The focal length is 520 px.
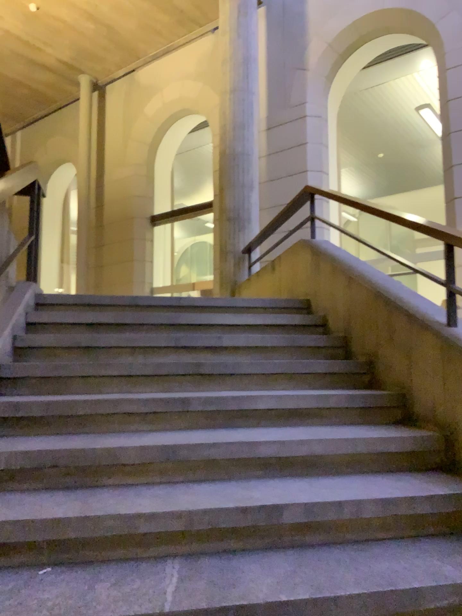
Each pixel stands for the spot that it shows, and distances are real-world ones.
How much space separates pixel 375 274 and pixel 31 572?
90.6 inches

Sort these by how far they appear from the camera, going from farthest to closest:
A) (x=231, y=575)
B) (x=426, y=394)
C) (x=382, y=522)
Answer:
1. (x=426, y=394)
2. (x=382, y=522)
3. (x=231, y=575)

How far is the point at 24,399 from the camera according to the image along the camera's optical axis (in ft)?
7.58

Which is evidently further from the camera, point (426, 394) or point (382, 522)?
point (426, 394)

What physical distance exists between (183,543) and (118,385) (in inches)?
41.2

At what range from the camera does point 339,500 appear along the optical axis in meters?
1.78

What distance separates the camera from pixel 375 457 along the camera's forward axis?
2.17 metres

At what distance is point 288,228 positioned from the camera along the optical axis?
15.1 feet

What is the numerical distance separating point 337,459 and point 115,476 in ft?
2.96

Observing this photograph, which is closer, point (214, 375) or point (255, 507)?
point (255, 507)

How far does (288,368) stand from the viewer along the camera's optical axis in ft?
9.32

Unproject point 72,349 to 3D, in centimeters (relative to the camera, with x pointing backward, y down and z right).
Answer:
(-281, 26, -86)

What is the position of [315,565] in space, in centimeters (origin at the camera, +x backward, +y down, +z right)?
(-156, 80, 26)

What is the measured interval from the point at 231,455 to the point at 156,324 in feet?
4.30

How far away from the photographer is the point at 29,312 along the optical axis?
124 inches

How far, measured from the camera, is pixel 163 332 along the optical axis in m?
3.12

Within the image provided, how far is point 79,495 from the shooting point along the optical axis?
67.6 inches

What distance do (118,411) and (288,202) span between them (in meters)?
2.78

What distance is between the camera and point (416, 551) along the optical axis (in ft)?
5.52

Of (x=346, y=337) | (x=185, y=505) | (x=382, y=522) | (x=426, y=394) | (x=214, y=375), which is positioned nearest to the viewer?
(x=185, y=505)

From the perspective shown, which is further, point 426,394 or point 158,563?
point 426,394

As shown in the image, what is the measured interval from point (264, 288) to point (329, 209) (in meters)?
1.07

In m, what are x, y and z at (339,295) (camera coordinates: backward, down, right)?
(-3.34, -0.03, 0.71)
